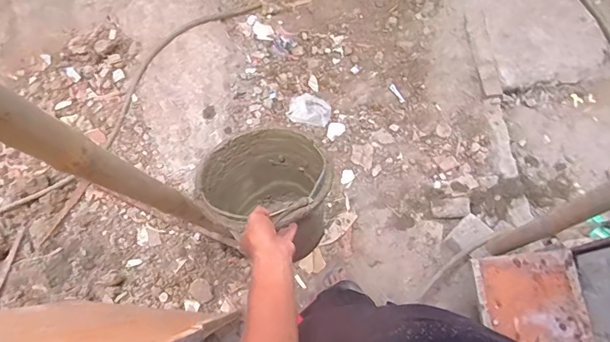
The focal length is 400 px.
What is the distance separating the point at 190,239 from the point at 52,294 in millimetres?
531

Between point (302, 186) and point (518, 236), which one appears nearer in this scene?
point (302, 186)

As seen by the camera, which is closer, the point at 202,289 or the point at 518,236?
the point at 518,236

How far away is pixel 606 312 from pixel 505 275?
0.248 metres

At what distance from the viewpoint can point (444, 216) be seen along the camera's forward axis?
156.7 cm

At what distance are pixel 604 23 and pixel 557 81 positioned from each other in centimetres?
37.6

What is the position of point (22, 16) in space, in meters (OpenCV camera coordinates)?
(-1.379, -0.758, 1.957)

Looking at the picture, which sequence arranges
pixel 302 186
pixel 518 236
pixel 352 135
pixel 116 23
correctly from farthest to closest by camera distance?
pixel 116 23, pixel 352 135, pixel 518 236, pixel 302 186

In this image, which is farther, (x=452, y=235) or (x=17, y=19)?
(x=17, y=19)

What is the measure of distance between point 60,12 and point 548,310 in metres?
2.384

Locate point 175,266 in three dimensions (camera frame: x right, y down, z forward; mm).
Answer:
(-488, 360, 1516)

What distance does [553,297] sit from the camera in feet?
3.735

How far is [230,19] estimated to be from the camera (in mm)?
1982

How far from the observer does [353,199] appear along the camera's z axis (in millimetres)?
1624

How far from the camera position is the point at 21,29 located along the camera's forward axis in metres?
1.943

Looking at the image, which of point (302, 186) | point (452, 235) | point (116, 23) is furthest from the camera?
point (116, 23)

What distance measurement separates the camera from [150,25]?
191.3cm

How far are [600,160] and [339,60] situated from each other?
1.198 m

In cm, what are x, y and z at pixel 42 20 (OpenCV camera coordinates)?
(-128.1, -73.7, 195.4)

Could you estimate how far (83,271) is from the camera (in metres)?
1.525

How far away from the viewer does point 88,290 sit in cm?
149.5

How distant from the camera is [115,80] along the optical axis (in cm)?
185.5

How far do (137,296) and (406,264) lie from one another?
0.997 meters
